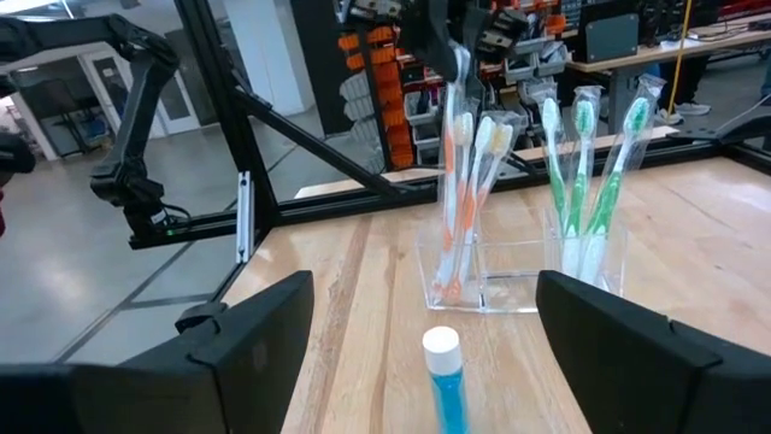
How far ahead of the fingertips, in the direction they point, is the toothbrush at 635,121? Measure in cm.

23.8

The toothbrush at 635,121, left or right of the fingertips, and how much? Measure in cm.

19.7 to the right

